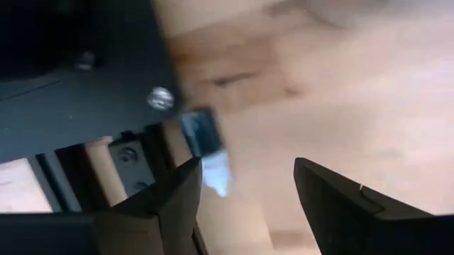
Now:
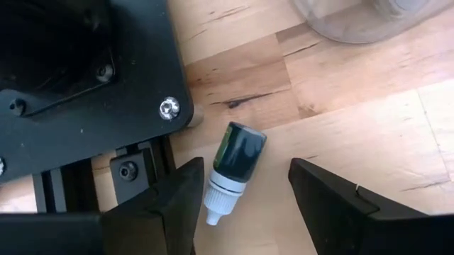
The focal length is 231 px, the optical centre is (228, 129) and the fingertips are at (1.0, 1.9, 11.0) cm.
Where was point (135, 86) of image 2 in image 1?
[123, 73]
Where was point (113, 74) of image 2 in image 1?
[94, 61]
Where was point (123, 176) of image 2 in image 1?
[124, 162]
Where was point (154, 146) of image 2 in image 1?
[148, 130]
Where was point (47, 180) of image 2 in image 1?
[44, 162]
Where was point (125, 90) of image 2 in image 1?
[110, 76]
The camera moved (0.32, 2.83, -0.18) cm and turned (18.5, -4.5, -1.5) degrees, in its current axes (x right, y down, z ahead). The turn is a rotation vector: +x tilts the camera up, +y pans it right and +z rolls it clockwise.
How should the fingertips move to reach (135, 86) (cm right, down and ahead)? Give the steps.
Same point in image 1: (123, 73)
Lens distortion: small
Corrected for the turn = (123, 73) rotated by (-18.5, 4.5, 1.5) degrees = (147, 147)
Parallax in y = 147 − 86 = 61 px
Pixels from centre = 147 − 129 = 18 px
Depth = (focal length × move down − pixels from centre × move ahead) ÷ parallax = (231 × 2.83 − 18 × (-0.18)) ÷ 61 = (653.73 − (-3.24)) ÷ 61 = 656.97 ÷ 61 = 10.8 cm
Right of the camera = (x − centre x) × depth ÷ focal length = (135 − 228) × 10.8 ÷ 231 = -4.3 cm
Down from the camera = (y − centre y) × depth ÷ focal length = (86 − 129) × 10.8 ÷ 231 = -2.0 cm
From the fingertips = (right, down, depth) − fingertips = (-4.3, -2.0, 10.8) − (1.0, 1.9, 11.0) = (-5.3, -3.9, -0.2) cm
Would closing now pinch that exact spot? no
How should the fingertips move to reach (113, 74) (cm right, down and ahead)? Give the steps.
Same point in image 1: (94, 61)
Lens distortion: small
Corrected for the turn = (94, 61) rotated by (-18.5, 4.5, 1.5) degrees = (123, 136)
Parallax in y = 136 − 74 = 62 px
Pixels from centre = 136 − 129 = 7 px
Depth = (focal length × move down − pixels from centre × move ahead) ÷ parallax = (231 × 2.83 − 7 × (-0.18)) ÷ 62 = (653.73 − (-1.26)) ÷ 62 = 654.99 ÷ 62 = 10.6 cm
Right of the camera = (x − centre x) × depth ÷ focal length = (113 − 228) × 10.6 ÷ 231 = -5.3 cm
Down from the camera = (y − centre y) × depth ÷ focal length = (74 − 129) × 10.6 ÷ 231 = -2.5 cm
From the fingertips = (right, down, depth) − fingertips = (-5.3, -2.5, 10.6) − (1.0, 1.9, 11.0) = (-6.3, -4.4, -0.4) cm
Would closing now pinch that exact spot? no
